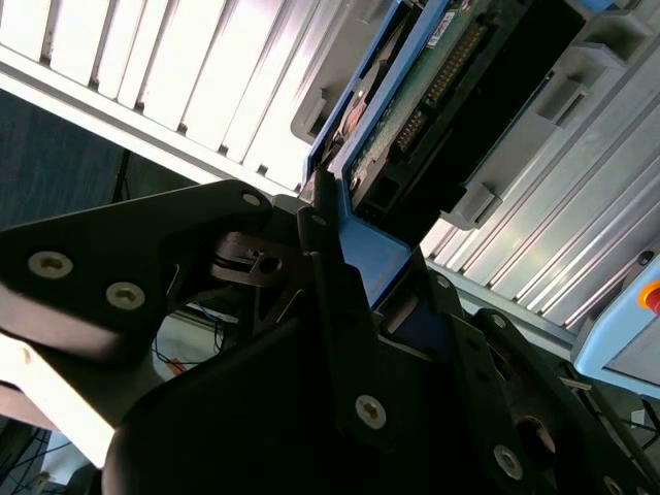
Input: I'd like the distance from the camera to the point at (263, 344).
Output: about 7.5 cm
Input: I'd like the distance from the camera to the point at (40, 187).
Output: about 126.3 cm
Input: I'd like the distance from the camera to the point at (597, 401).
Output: about 151.0 cm
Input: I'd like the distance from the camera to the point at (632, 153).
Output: about 38.0 cm
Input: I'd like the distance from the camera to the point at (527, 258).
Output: about 43.7 cm
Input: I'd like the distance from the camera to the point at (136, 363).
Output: about 6.9 cm
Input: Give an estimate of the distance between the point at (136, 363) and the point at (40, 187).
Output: about 149.0 cm
